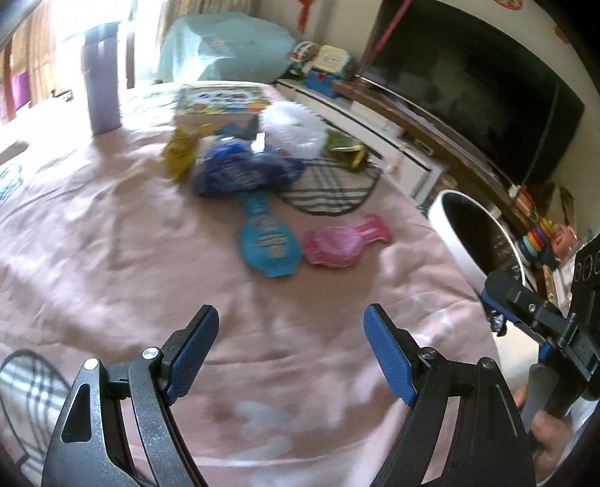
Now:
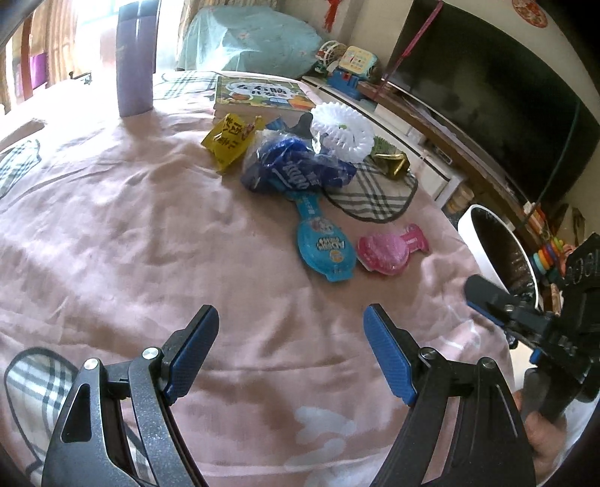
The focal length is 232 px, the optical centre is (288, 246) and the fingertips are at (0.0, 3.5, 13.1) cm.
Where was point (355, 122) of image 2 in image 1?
[306, 118]
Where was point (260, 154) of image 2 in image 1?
[203, 160]
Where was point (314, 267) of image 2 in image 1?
[253, 263]
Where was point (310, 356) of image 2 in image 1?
[251, 351]
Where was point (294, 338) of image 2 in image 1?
[234, 333]
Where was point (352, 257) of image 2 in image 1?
[296, 252]
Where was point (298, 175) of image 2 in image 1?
[242, 176]
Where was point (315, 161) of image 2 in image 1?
[256, 161]
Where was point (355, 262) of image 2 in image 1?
[300, 256]
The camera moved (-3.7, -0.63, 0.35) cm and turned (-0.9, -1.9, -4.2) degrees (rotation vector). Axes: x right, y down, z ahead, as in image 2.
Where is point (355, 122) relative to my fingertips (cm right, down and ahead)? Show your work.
Match in image 1: (306, 118)
Lens distortion: too large to triangulate
Depth ≈ 22.6 cm
Right of the camera ≈ 7.5 cm
Down from the camera ≈ -14.0 cm
From the fingertips = (right, down, depth) - fingertips = (7.5, -14.0, 22.6) - (0.0, 3.5, 13.1) = (7.5, -17.5, 9.5) cm
Would closing now pinch that exact spot? no
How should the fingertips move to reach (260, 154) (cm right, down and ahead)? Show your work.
Match in image 1: (203, 160)
Lens distortion: too large to triangulate
Depth ≈ 16.8 cm
Right of the camera ≈ -2.2 cm
Down from the camera ≈ -7.1 cm
From the fingertips = (right, down, depth) - fingertips = (-2.2, -7.1, 16.8) - (0.0, 3.5, 13.1) = (-2.2, -10.6, 3.7) cm
Would closing now pinch that exact spot? no
